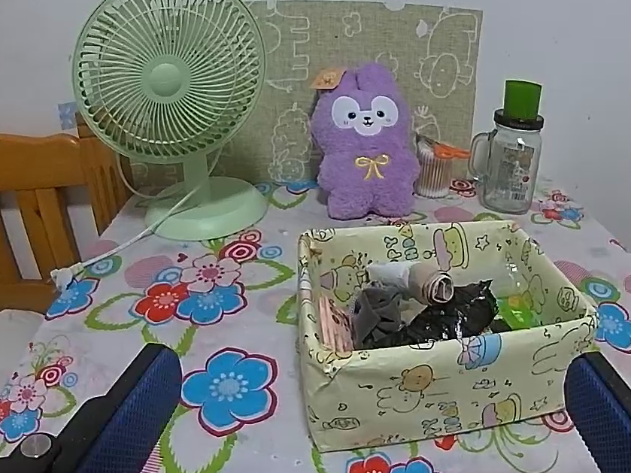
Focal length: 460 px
- The purple plush toy near (362,119) doesn't move. Which direction in the frame, up or down, does the box near (374,398) have to travel to reach it?
- up
- Looking at the picture, would you say the box near (374,398) is left or right of the green lid near (521,98)?
- left
- In terms of the image's left and right, which way does the green desk fan near (170,55) go to reach the box near (374,398)?
- right
- quick one: in the image, would the box near (374,398) go down or up to get to the green desk fan near (170,55)?
- up
- Looking at this image, is the purple plush toy near (362,119) too wide for a gripper whose fingers open to 200 millimetres?
- no
